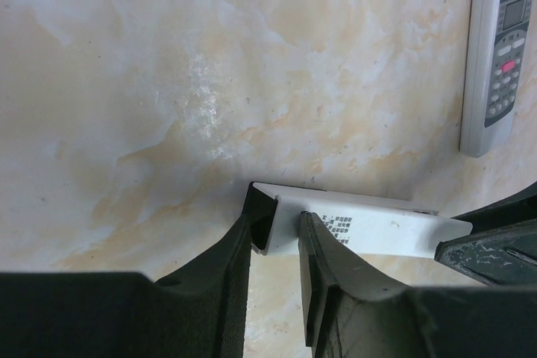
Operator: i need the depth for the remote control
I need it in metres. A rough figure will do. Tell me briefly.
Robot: About 0.21m from the camera.
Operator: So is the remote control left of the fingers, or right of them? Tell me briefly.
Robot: Right.
